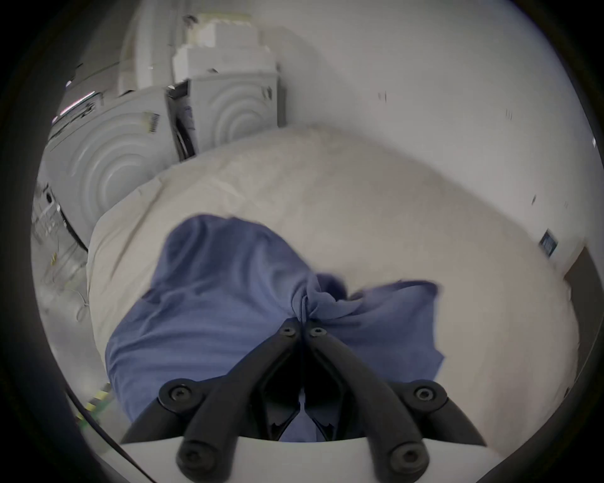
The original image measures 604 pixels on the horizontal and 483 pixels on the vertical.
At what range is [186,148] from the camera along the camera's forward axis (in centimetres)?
63.5

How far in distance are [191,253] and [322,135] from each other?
0.824 meters

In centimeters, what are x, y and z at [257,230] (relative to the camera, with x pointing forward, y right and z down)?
(26.2, -6.8, -1.7)

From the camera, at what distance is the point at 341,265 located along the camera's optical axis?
24.8cm

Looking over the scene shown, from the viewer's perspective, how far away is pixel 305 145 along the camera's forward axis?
62.8 centimetres

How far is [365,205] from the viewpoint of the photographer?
14.21 inches

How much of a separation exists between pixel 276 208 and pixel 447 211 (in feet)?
1.566

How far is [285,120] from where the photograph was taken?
1057 mm

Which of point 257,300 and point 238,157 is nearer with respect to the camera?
point 257,300

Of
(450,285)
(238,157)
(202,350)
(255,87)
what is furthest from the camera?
(255,87)

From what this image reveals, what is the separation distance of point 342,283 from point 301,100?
45.95 inches

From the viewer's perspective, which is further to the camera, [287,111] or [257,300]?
[287,111]

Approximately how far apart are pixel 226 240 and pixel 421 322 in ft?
0.952

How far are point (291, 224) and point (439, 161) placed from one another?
2.826ft

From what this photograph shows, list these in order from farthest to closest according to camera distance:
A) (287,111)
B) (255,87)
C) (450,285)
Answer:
(287,111) → (255,87) → (450,285)

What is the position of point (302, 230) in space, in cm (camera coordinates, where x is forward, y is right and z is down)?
(29.2, 0.0, -1.9)

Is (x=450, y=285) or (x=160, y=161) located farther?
(x=160, y=161)

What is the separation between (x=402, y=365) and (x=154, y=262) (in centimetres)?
37.3

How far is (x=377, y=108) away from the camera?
27.40 inches

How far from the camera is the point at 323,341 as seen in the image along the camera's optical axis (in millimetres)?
79

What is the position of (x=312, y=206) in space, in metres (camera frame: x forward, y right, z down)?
(0.339, 0.020, -0.069)

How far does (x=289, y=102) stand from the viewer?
3.142ft

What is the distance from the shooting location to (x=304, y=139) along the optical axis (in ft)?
2.266
